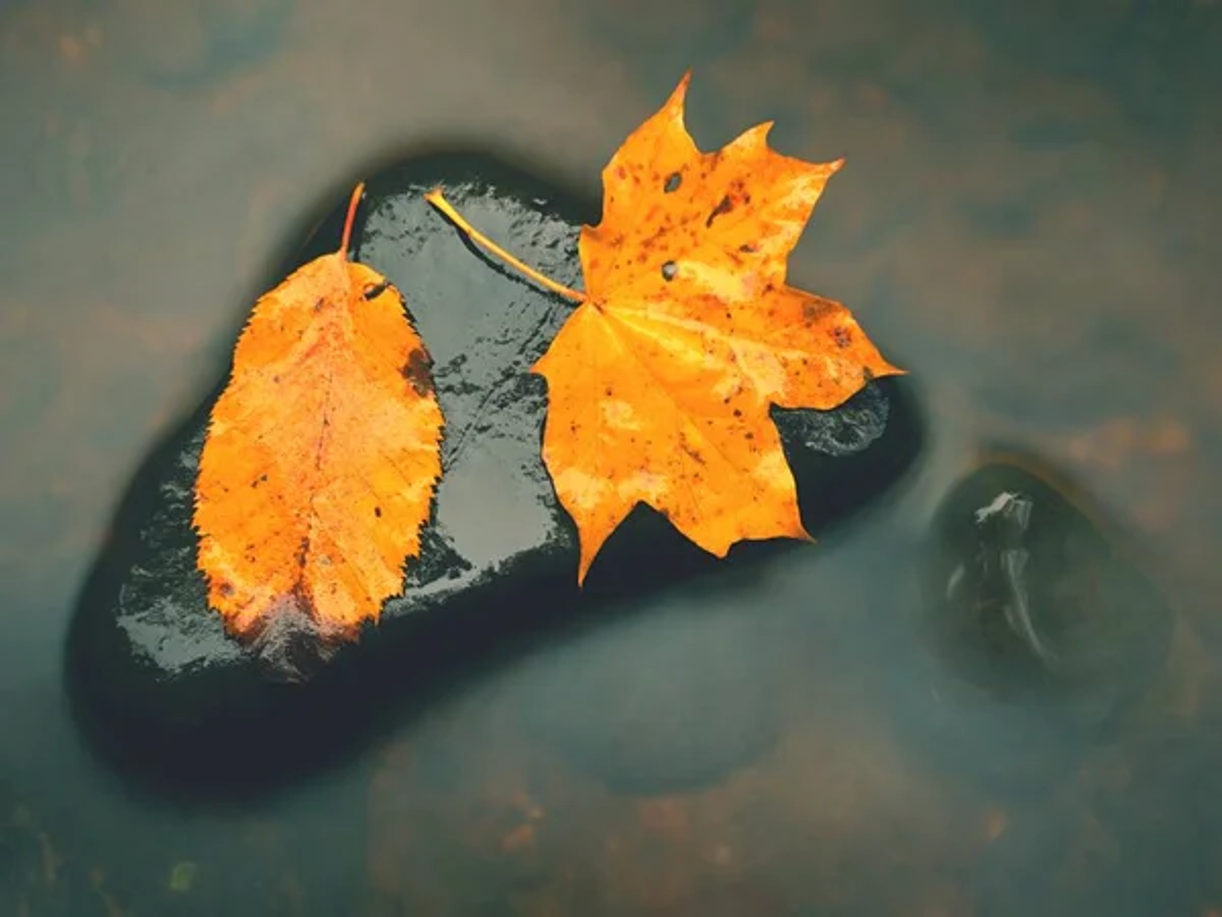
In the real world, how long is the flat black stone near (471, 530)? 223 millimetres
I'm curious how long the leaf stem near (497, 249) is. 48 millimetres
How far away from the viewer does the flat black stone near (471, 530) sit? 419 millimetres
The orange maple leaf near (693, 339) — how wide is it in reality? 119 millimetres
For a two-finger grasp, how wide is the leaf stem near (497, 249)? 2 millimetres
Give me the range from the camera to the orange maple leaf near (693, 339). 393 millimetres
Measure the width of the flat black stone near (471, 530) from the image. 110 millimetres
